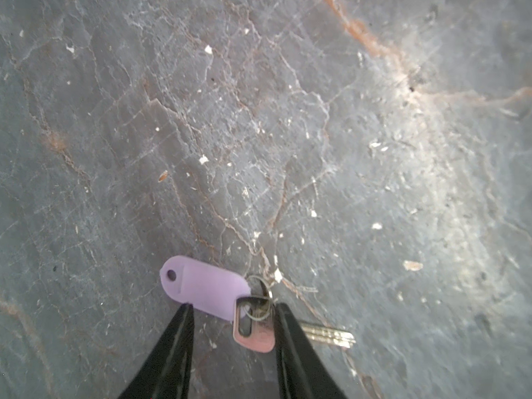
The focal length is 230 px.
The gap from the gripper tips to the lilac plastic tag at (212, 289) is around 1.0in.
